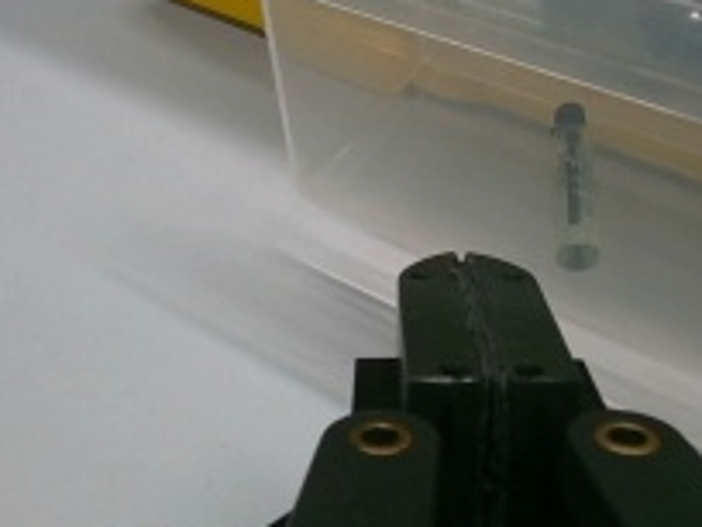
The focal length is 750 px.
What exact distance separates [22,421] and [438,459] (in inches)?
5.43

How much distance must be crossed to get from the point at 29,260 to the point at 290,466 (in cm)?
10.0

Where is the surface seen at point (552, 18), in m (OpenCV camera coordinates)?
(0.028, -0.034, 0.102)

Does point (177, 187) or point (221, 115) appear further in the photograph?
point (221, 115)

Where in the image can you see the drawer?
(634, 118)

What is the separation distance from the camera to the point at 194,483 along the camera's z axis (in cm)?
16.3

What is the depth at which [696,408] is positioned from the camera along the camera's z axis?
16.6cm

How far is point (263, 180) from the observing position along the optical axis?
22.8cm

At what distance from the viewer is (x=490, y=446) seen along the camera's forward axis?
78 millimetres

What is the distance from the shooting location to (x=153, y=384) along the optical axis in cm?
18.1

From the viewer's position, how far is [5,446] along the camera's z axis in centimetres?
17.3

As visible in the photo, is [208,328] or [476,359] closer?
[476,359]

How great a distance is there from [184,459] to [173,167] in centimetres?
10.1

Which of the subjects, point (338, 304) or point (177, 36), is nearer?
point (338, 304)

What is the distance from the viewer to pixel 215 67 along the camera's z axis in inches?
10.62

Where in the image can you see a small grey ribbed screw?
(572, 187)

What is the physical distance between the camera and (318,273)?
0.201m

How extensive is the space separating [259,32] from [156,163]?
0.255 ft

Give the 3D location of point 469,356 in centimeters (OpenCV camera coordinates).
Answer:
(1.3, 1.0, 8.3)
